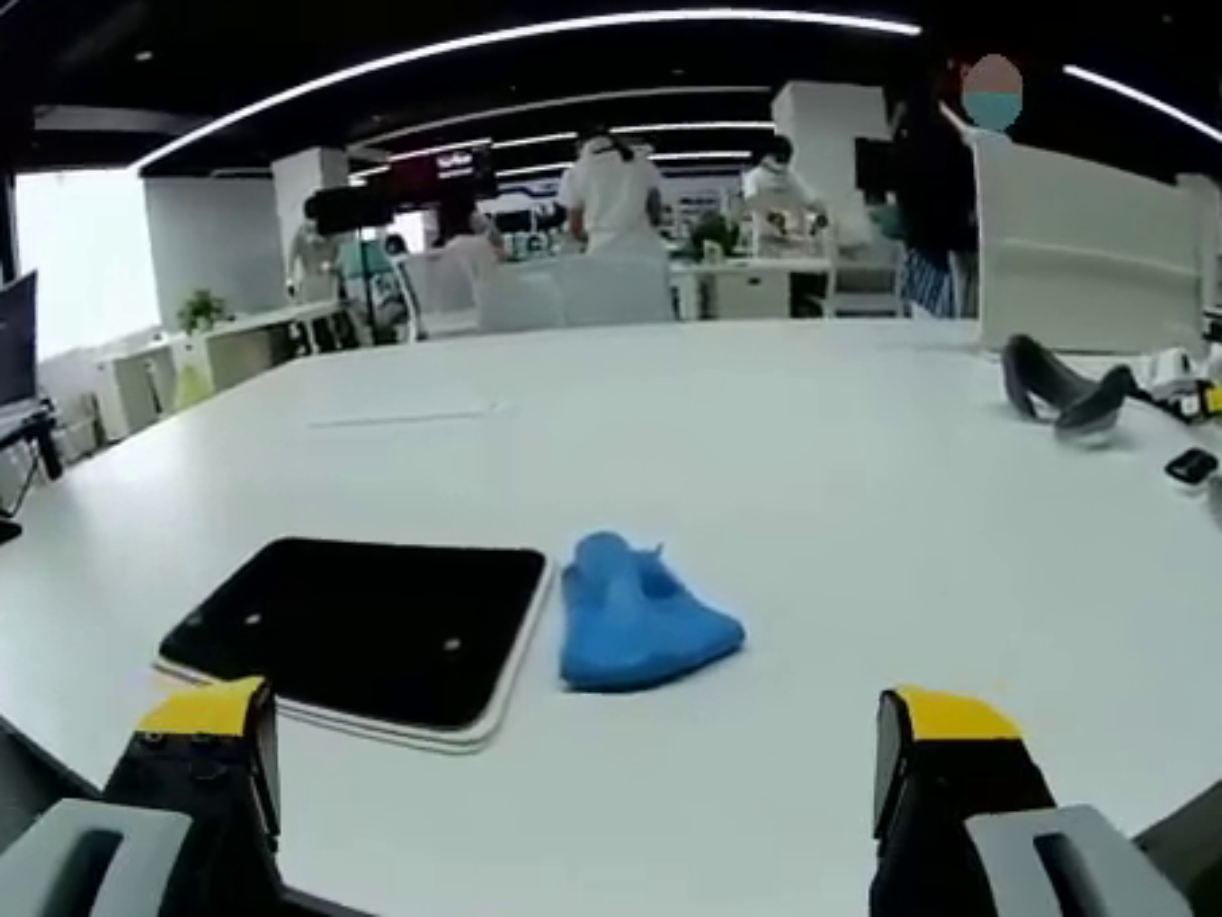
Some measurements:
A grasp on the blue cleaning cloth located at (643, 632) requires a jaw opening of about 7.5 cm.
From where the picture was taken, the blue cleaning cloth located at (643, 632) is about 25.0 cm away.
